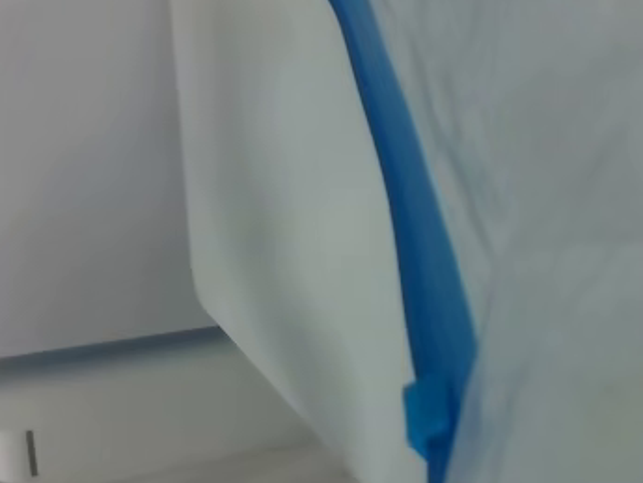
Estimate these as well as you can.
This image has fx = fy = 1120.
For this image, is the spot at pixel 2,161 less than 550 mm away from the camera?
no

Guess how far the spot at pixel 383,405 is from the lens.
556 mm, roughly.

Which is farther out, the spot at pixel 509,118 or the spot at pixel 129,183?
It's the spot at pixel 129,183.

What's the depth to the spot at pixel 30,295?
Roughly 892 mm from the viewpoint.

